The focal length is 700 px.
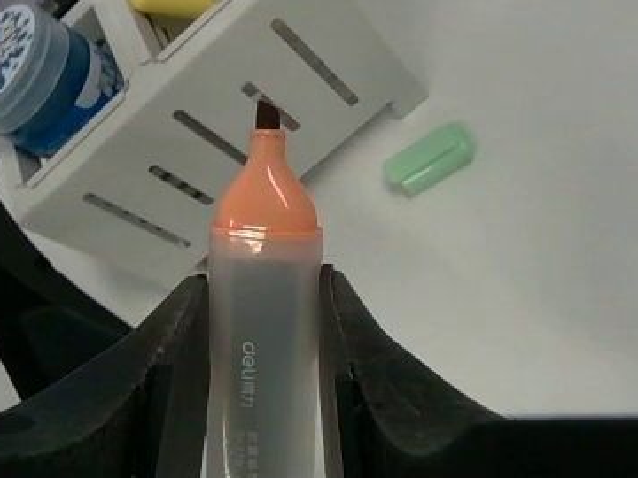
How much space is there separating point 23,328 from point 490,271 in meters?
0.21

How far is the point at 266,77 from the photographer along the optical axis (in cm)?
32.6

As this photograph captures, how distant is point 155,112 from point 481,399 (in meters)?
0.20

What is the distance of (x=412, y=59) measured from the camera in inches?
15.86

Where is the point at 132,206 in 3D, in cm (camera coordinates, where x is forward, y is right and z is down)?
(35.1, -9.5, -1.7)

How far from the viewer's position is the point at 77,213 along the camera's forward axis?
0.34 metres

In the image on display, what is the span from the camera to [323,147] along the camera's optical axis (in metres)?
0.38

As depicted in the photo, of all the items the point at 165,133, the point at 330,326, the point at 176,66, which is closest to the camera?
the point at 330,326

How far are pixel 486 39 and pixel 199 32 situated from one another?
0.541 feet

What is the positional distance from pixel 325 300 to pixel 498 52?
0.28 meters

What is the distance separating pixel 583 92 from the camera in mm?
342

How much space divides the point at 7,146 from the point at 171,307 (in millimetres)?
274

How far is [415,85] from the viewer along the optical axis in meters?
0.38

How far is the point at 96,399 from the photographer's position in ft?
0.27

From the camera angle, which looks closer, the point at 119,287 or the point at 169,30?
the point at 169,30

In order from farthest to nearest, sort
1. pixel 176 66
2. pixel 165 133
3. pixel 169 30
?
pixel 169 30, pixel 165 133, pixel 176 66

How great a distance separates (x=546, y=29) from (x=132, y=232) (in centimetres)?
24.2

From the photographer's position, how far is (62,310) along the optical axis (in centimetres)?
21.6

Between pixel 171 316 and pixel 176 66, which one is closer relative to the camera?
pixel 171 316

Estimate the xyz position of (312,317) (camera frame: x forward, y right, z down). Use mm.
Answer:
(145, -1, 16)

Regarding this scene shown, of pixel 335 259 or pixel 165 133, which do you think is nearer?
pixel 165 133

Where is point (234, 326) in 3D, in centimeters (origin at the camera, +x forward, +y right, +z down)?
(14.0, -1.7, 1.7)

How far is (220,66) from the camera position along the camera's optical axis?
0.31 m
